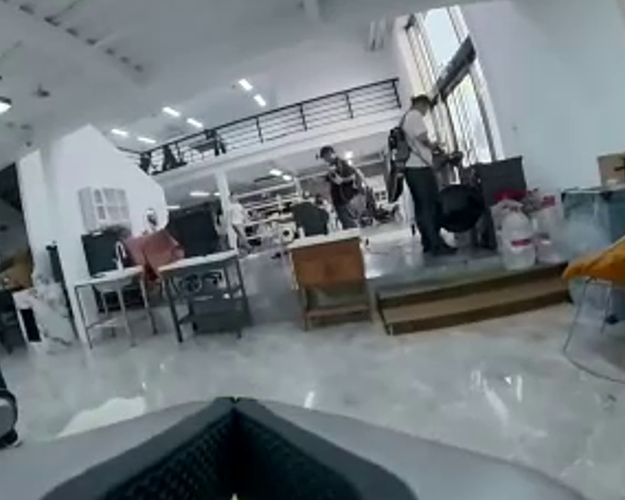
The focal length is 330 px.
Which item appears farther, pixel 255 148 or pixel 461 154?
pixel 255 148

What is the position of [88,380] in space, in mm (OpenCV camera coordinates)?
(-1926, 1206, 2406)

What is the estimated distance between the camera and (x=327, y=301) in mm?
3240

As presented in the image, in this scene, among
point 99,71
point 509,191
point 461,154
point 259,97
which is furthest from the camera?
point 259,97

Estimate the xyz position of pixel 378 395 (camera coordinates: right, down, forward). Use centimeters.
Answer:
(38.5, 80.6, 180.7)

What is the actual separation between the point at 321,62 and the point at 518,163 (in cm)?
451.5

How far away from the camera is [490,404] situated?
5.006 ft

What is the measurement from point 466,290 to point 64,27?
13.324ft

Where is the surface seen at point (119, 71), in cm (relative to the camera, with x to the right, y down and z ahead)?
(-186.6, -182.0, 268.4)

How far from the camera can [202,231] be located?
3742mm

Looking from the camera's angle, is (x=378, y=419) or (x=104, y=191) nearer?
(x=378, y=419)

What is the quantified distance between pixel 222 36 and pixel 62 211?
294.7 centimetres

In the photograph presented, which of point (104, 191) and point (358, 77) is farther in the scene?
point (358, 77)

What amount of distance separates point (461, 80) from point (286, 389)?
5.845m

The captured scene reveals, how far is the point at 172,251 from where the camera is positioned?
12.608ft

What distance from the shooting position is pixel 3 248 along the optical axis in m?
4.578

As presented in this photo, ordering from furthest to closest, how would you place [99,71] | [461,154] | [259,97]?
1. [259,97]
2. [461,154]
3. [99,71]

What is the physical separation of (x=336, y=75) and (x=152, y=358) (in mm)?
6053

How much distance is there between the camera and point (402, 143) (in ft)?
11.965

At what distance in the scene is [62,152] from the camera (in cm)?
350.6

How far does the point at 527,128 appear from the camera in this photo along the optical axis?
3386 millimetres

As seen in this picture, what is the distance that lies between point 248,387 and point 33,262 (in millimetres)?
3945

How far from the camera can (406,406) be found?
1658mm
